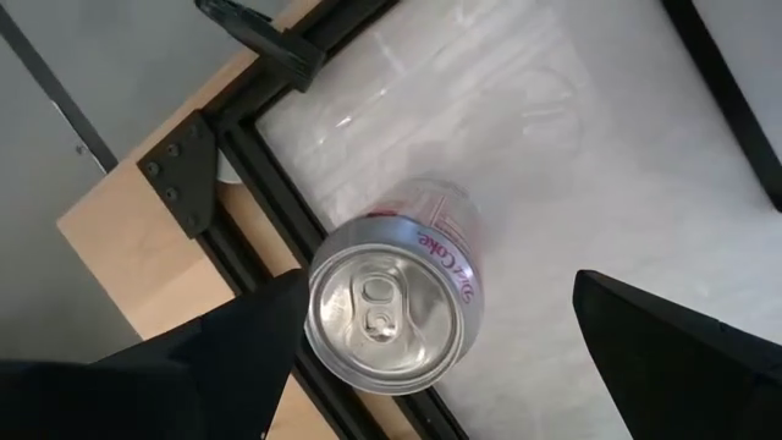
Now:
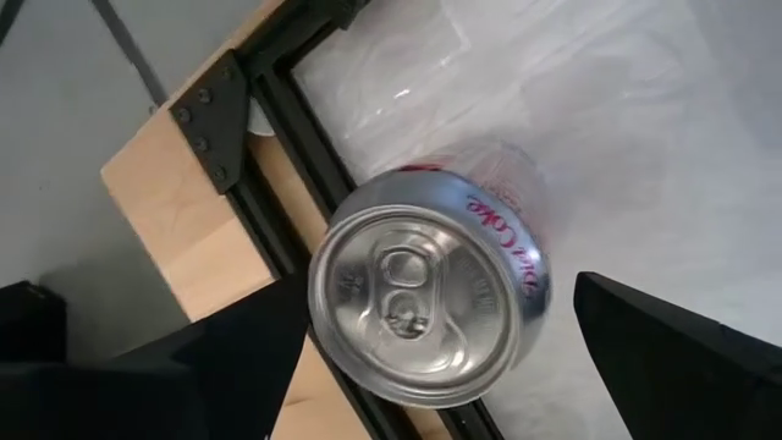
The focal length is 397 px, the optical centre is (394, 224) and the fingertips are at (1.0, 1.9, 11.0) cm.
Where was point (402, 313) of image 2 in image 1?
[377, 324]
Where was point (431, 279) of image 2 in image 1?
[396, 296]
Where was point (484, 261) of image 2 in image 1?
[434, 279]
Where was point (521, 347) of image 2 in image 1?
[465, 339]
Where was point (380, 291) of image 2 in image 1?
[359, 309]
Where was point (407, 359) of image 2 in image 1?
[383, 359]
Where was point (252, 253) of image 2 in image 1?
[223, 288]
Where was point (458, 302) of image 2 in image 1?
[418, 311]
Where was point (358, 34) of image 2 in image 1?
[314, 93]
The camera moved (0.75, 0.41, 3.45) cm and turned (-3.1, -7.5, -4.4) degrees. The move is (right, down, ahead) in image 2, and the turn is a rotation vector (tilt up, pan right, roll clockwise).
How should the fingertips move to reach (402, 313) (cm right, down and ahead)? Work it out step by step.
Same point in image 1: (377, 324)
Lens distortion: small
Without the rotation = (377, 324) rotated by (3.1, 7.5, 4.4) degrees = (422, 302)
Shift in x = 422 - 402 = 20 px
Pixels from centre = 422 - 394 = 28 px
Depth = (focal length * move right - pixels from centre * move ahead) / shift = (397 * 0.75 - 28 * 3.45) / 20 = (297.75 - 96.6) / 20 = 201.15 / 20 = 10.1 cm
Right of the camera = (x - centre x) * depth / focal length = (402 - 394) * 10.1 / 397 = 0.2 cm
Down from the camera = (y - centre y) * depth / focal length = (313 - 224) * 10.1 / 397 = 2.3 cm
Offset = (right, down, depth) - fingertips = (0.2, 2.3, 10.1) - (1.0, 1.9, 11.0) = (-0.8, 0.4, -0.9) cm
Would the fingertips close on that exact spot? yes
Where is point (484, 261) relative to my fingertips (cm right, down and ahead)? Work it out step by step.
Same point in image 1: (434, 279)
Lens distortion: small
Without the rotation = (434, 279) rotated by (3.1, 7.5, 4.4) degrees = (483, 263)
Shift in y = 263 - 261 = 2 px, too small to triangulate
Depth ≈ 8.8 cm
Right of the camera = (x - centre x) * depth / focal length = (484 - 394) * 8.8 / 397 = 2.0 cm
Down from the camera = (y - centre y) * depth / focal length = (261 - 224) * 8.8 / 397 = 0.8 cm
Offset = (right, down, depth) - fingertips = (2.0, 0.8, 8.8) - (1.0, 1.9, 11.0) = (1.0, -1.1, -2.2) cm
Would the fingertips close on that exact spot? maybe
